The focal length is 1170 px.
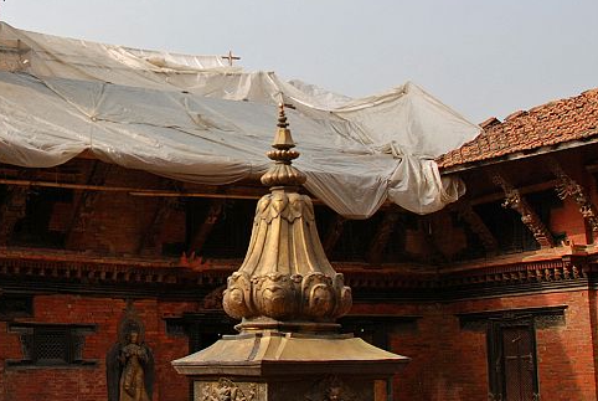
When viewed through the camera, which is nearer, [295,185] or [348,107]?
[295,185]

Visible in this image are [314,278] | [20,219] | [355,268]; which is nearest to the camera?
[314,278]

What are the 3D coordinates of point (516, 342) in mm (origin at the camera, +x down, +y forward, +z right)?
(2349, 20639, 3629)

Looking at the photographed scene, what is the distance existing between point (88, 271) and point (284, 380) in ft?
32.2

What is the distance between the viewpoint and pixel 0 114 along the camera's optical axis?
16884 mm

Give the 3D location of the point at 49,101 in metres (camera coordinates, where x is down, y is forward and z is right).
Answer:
(-1.57, 18.47, -4.00)

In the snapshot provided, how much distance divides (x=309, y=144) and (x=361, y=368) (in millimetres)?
11885

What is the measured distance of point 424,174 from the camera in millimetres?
20466

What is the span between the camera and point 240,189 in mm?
19240

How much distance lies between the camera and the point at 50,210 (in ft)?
60.3

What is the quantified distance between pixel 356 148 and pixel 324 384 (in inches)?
500

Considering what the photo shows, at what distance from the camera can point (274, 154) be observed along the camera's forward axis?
10148 millimetres

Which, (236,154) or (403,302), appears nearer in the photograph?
(236,154)

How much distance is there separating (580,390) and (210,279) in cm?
604

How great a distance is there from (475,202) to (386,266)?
6.48ft

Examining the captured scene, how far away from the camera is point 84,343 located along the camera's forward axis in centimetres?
1845

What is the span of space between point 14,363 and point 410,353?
769 cm

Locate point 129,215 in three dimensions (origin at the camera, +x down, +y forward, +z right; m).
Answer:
(0.25, 19.17, -2.77)

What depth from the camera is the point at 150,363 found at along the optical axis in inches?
743

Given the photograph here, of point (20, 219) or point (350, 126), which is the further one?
point (350, 126)

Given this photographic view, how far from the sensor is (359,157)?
21.0m

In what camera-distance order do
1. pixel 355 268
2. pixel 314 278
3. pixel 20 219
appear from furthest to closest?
pixel 355 268, pixel 20 219, pixel 314 278

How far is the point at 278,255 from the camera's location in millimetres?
9691
